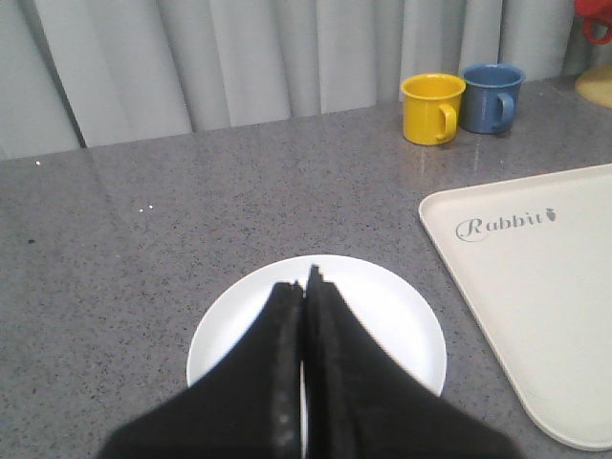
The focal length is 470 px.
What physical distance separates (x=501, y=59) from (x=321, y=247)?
18.31 inches

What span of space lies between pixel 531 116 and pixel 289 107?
0.335 meters

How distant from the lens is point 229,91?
2.195 feet

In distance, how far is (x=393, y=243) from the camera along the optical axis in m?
0.454

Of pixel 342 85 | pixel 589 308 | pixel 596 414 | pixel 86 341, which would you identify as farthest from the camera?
pixel 342 85

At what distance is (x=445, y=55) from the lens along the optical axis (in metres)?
0.710

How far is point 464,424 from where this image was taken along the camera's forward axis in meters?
0.063

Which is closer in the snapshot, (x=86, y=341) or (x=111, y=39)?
(x=86, y=341)

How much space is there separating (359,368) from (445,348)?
0.914ft

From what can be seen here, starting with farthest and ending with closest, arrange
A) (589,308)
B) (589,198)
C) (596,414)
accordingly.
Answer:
(589,198)
(589,308)
(596,414)

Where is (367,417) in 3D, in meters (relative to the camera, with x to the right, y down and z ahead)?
(0.008, 0.028, 0.063)

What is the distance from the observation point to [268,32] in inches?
24.95

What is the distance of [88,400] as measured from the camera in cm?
35.0

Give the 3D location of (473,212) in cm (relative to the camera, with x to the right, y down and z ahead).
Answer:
(16.8, 0.4, 47.3)

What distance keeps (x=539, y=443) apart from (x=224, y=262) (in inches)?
11.58

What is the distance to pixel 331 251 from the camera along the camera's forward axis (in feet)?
1.491

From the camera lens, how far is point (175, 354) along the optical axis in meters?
0.376

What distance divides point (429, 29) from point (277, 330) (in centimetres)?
66.5

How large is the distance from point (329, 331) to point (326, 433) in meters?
0.021

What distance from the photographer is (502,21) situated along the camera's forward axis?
0.700 meters

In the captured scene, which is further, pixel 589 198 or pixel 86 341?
pixel 589 198

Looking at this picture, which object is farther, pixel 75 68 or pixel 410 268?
pixel 75 68

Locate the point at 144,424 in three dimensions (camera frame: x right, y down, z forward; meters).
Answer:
(-0.021, 0.028, 0.061)
